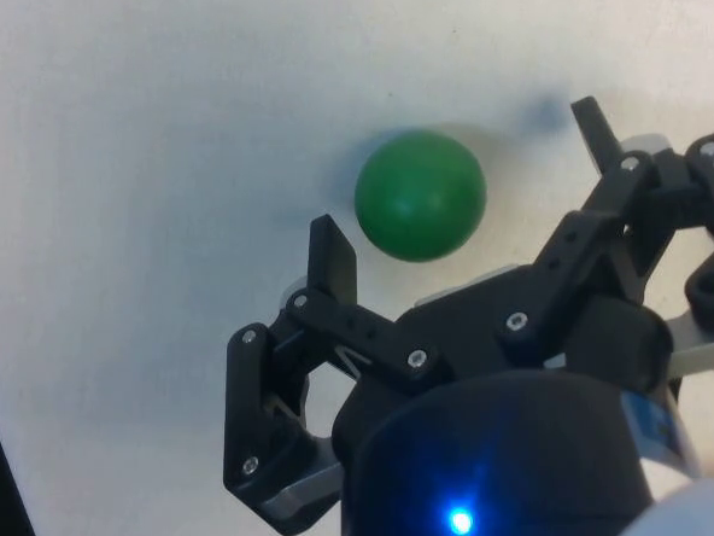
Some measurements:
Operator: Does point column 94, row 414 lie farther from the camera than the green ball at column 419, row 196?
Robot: yep
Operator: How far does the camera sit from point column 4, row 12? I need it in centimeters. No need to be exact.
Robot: 24
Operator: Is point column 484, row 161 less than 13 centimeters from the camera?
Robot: nope
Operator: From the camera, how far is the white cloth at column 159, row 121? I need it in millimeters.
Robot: 258
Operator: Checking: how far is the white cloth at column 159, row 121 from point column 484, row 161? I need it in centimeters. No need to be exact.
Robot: 11
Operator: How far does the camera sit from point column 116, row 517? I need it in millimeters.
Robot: 419
